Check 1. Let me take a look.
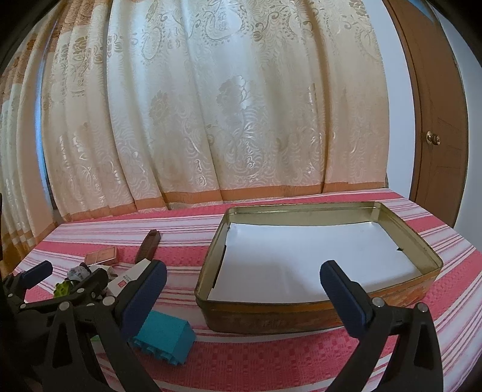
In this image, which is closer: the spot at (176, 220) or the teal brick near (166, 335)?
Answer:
The teal brick near (166, 335).
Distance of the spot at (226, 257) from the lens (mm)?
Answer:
Approximately 264 mm.
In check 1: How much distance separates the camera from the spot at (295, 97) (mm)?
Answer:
Approximately 368 mm.
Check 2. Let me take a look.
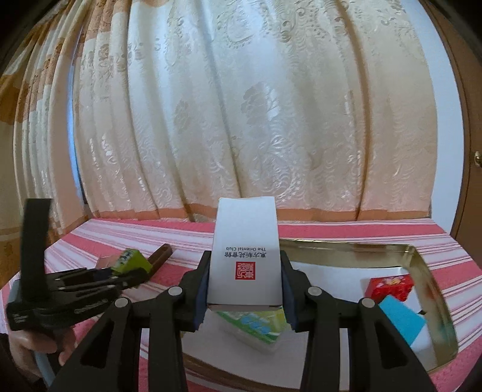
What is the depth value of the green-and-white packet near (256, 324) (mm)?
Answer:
Approximately 153 mm.
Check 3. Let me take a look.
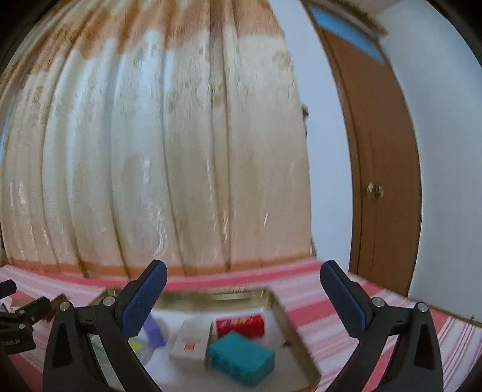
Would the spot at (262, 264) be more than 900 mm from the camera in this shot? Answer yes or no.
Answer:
No.
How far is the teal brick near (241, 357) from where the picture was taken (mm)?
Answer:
Approximately 142 mm.
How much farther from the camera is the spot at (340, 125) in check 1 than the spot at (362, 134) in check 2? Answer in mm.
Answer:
82 mm.
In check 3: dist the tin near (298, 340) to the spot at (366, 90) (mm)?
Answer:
Approximately 1030 mm.
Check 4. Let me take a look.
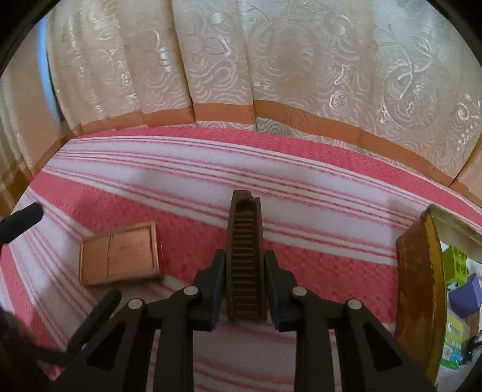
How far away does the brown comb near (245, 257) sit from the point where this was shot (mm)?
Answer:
Approximately 115 mm.
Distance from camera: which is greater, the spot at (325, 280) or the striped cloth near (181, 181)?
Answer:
The striped cloth near (181, 181).
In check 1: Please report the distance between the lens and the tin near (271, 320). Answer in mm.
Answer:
Approximately 138 mm.
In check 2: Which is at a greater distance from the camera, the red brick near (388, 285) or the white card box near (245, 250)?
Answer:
The red brick.
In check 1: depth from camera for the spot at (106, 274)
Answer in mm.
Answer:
Approximately 132 mm.
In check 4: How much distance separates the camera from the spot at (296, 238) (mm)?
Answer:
Approximately 142 mm.
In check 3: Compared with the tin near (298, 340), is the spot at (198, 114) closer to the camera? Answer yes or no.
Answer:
No.
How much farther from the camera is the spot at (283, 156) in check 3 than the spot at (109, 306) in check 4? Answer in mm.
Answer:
372 mm.
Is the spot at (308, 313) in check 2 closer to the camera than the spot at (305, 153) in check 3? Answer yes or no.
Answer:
Yes.
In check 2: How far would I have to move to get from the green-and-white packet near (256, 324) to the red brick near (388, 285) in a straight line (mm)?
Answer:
Approximately 160 mm.
